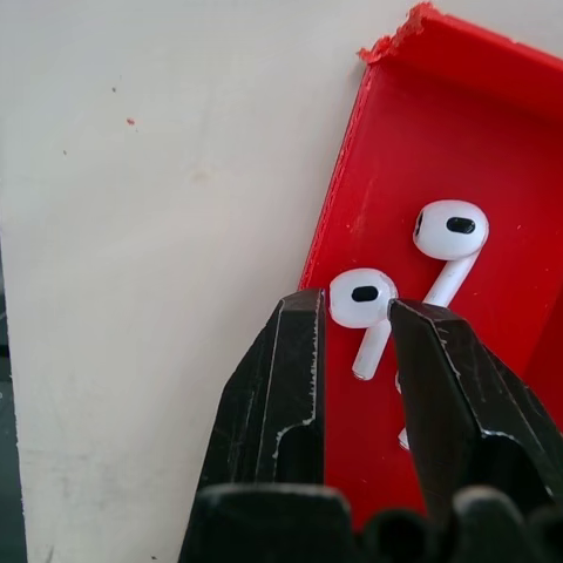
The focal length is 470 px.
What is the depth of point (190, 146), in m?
0.12
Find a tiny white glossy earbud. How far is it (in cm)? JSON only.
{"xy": [452, 229], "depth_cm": 11.1}
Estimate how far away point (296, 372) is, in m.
0.07
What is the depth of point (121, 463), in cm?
13.6
